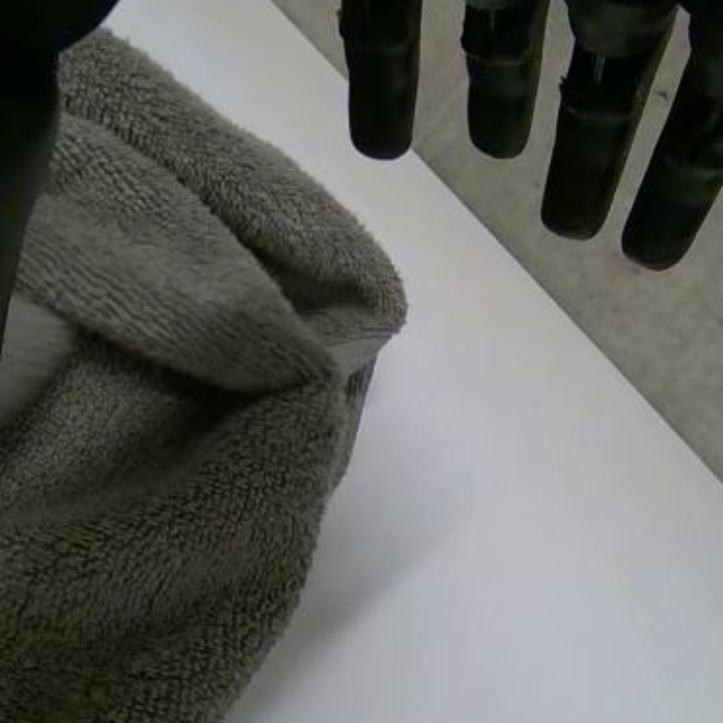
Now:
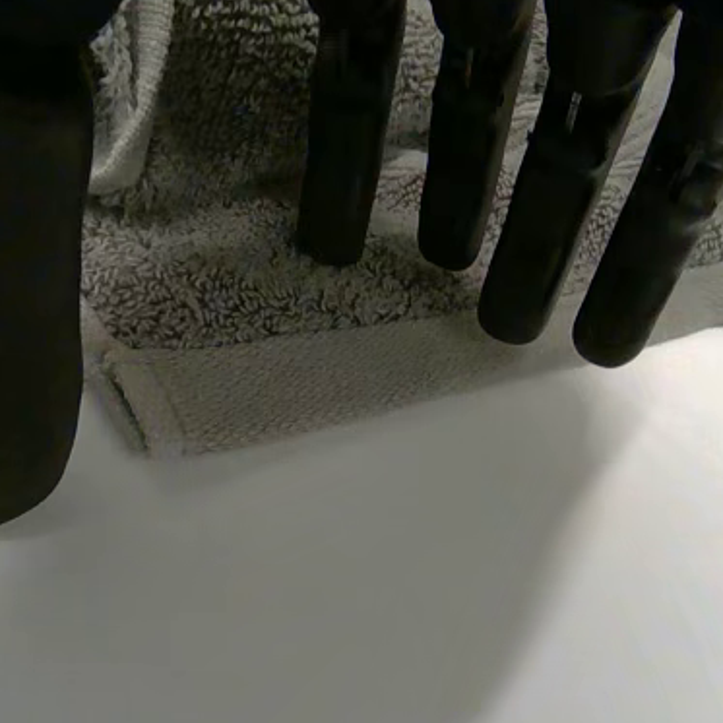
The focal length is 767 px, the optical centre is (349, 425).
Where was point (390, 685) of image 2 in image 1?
out of view
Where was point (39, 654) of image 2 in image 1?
out of view
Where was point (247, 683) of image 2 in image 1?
out of view
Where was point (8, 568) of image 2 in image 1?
out of view
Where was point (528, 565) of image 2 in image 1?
out of view
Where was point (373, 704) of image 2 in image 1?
out of view
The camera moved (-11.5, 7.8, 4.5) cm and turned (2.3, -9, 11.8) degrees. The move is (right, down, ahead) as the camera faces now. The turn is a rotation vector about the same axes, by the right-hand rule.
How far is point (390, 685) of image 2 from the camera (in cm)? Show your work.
Same point in image 1: out of view, so can't triangulate
Estimated depth ~ 10.3 cm
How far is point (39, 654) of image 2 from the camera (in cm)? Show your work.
Same point in image 1: out of view, so can't triangulate
Estimated depth ~ 9.3 cm
